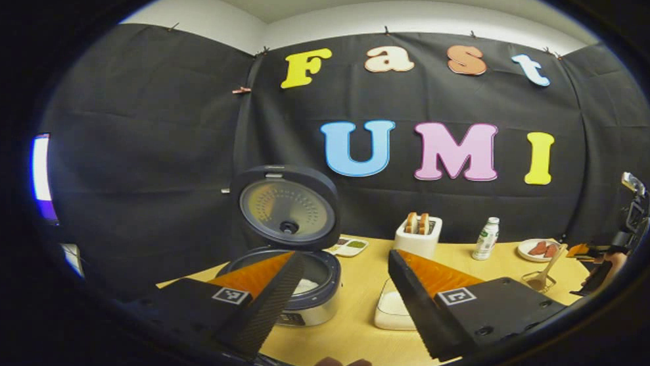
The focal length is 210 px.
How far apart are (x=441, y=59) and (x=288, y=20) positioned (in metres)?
1.15

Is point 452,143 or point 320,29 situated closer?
point 452,143

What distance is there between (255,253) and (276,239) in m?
0.07

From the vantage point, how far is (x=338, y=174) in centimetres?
93.4

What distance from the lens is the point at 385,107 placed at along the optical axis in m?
0.82

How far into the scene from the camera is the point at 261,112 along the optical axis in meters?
1.02

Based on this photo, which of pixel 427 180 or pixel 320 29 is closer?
pixel 427 180

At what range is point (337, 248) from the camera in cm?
79.5

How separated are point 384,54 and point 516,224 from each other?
106.3 cm

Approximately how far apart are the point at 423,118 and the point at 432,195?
14.86 inches

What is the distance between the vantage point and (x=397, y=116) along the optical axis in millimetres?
806

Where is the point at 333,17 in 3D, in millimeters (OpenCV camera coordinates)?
(10, -1186, 929)

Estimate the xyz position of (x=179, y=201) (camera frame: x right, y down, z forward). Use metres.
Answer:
(-0.716, 0.110, 0.842)

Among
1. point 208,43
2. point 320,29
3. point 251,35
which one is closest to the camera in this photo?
point 208,43

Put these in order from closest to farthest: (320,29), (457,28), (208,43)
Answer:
(457,28) < (208,43) < (320,29)

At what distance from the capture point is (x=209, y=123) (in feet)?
3.08

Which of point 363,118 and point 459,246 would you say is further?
point 363,118

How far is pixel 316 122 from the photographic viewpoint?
937 mm

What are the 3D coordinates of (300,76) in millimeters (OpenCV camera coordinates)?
(-139, -606, 932)

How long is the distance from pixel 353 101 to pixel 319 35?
0.64 meters

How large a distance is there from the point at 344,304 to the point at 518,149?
91.4 centimetres

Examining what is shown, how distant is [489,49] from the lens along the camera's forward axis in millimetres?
558

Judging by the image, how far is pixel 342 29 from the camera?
0.92 metres
